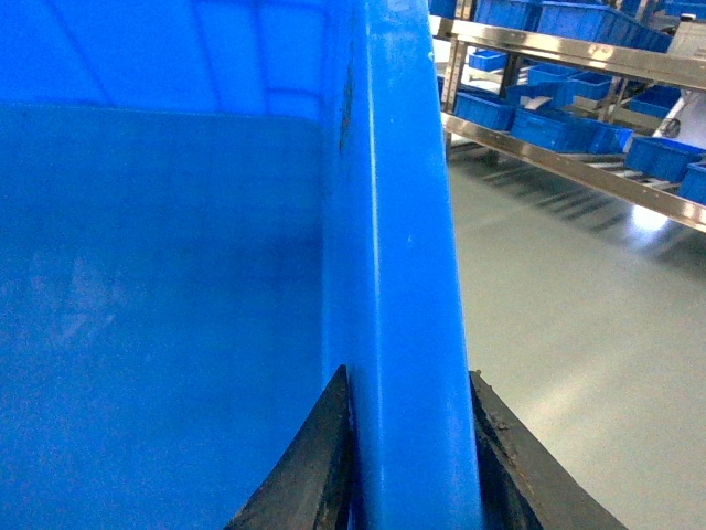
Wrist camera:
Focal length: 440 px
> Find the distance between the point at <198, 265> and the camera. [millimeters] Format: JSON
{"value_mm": 238}
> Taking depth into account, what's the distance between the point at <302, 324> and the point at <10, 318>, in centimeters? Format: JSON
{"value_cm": 15}
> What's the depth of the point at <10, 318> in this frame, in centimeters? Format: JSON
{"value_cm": 22}
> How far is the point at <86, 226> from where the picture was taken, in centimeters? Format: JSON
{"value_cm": 24}
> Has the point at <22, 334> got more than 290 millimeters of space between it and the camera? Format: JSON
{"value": false}
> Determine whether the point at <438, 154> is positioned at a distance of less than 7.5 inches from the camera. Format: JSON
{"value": true}
